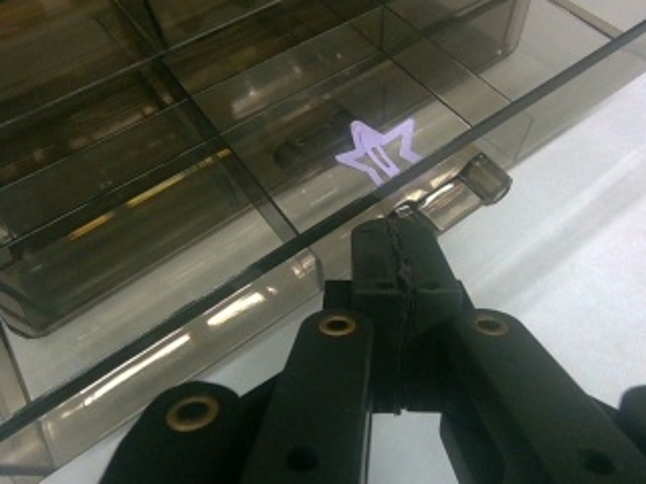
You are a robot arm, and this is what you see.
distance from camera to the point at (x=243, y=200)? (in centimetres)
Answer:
approximately 17.6cm
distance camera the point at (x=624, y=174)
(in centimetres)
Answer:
approximately 16.5cm
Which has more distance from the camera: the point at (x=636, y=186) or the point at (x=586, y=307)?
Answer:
the point at (x=636, y=186)
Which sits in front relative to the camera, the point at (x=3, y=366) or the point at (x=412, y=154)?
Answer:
the point at (x=3, y=366)
